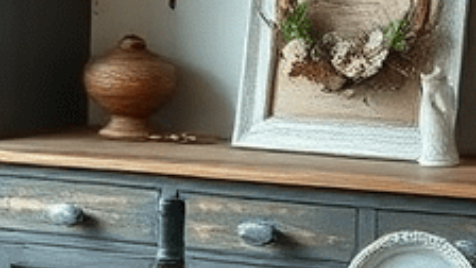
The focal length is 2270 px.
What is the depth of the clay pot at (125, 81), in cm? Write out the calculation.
Edges: (130, 35), (130, 138)
Physical span ≈ 24.1 cm
Apparent span = 138 − 35 = 103 px
Depth = focal length × physical span ÷ apparent span = 2270 × 24.1 ÷ 103 = 531.1 cm
